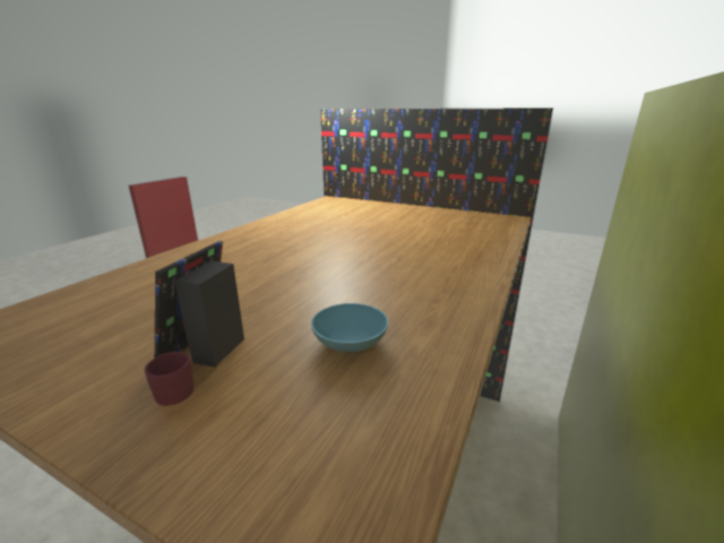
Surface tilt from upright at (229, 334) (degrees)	0
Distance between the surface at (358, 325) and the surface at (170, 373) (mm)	331
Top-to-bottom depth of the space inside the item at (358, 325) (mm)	38
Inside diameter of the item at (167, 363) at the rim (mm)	51
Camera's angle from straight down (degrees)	67
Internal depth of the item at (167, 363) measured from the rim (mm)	50
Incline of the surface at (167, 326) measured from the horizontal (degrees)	74
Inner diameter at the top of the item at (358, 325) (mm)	132
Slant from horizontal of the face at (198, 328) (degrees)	90
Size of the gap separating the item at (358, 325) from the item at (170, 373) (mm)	194
